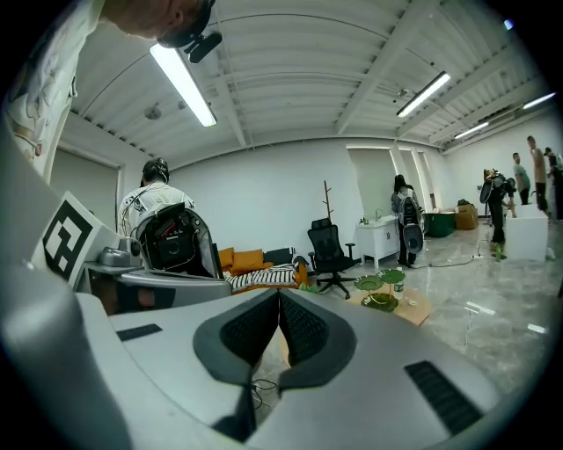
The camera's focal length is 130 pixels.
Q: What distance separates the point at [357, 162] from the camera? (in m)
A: 2.59 m
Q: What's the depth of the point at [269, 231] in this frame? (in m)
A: 2.46 m
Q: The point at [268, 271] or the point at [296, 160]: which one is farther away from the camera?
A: the point at [296, 160]
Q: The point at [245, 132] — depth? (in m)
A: 2.13 m
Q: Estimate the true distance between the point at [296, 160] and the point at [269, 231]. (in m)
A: 1.51 m
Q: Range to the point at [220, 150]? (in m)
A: 2.32 m
